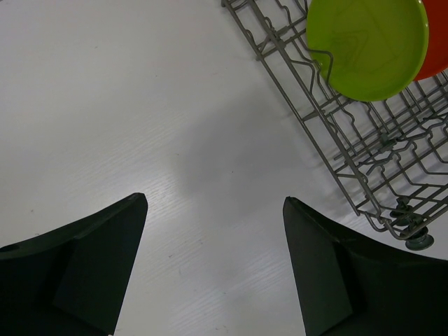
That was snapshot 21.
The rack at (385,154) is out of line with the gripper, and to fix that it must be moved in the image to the left.
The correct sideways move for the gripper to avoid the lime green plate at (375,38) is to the left.
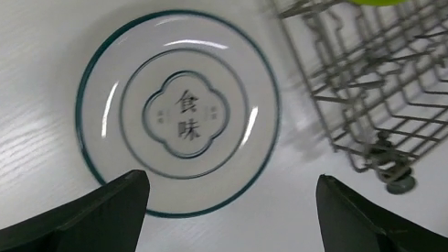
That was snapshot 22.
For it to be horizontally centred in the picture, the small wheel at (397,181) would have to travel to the left.
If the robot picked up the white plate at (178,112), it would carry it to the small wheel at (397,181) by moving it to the right in the frame.
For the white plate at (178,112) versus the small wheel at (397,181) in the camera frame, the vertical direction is up.
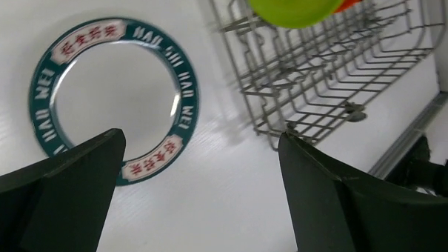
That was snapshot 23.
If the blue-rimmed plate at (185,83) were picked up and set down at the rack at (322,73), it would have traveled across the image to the right.
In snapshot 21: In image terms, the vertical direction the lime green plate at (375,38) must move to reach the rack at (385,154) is down.
